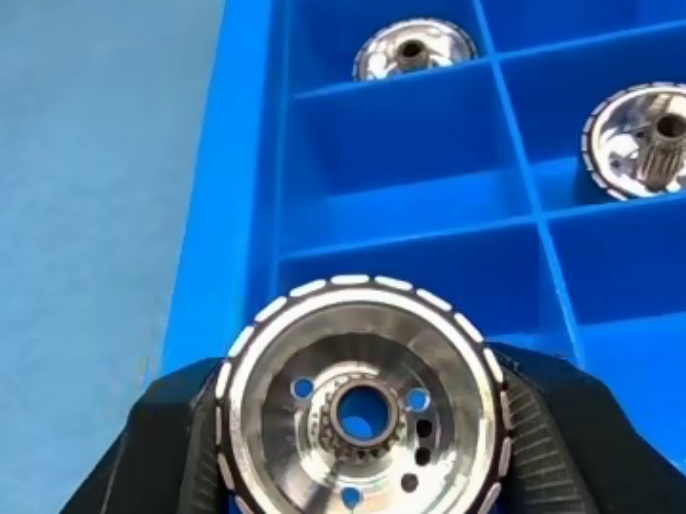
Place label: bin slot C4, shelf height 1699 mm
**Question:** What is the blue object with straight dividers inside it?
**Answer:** It is a bin or tray divided into compartments.

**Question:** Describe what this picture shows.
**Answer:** A gripper with dark fingers holds a round, shiny part with a hole in its center above a blue bin split into compartments, two of which hold similar parts.

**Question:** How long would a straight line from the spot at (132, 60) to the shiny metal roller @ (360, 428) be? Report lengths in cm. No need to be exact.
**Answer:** 26

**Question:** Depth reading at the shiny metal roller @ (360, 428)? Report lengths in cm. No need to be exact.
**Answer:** 10

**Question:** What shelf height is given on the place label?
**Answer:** The shelf height given is 1699 mm.

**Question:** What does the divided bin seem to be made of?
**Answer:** It seems to be made of plastic.

